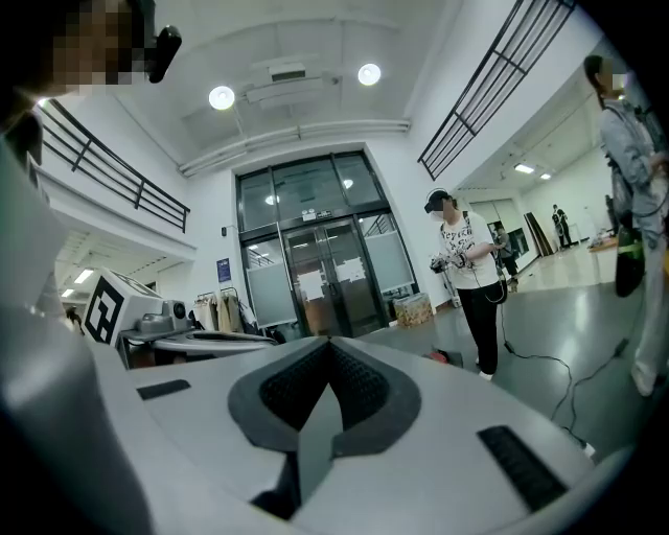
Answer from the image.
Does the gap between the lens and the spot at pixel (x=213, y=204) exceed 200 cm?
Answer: Yes
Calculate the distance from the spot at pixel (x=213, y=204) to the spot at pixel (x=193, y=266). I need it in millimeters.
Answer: Somewhere around 1502 mm.
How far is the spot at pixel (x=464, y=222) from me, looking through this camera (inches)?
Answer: Somewhere near 43.9 in.
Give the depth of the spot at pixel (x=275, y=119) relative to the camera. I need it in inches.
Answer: The depth is 120.5 in.
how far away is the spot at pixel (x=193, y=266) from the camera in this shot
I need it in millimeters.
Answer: It's 2811 mm away.
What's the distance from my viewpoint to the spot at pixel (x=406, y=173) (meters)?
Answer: The spot at pixel (x=406, y=173) sits about 3.444 m away.
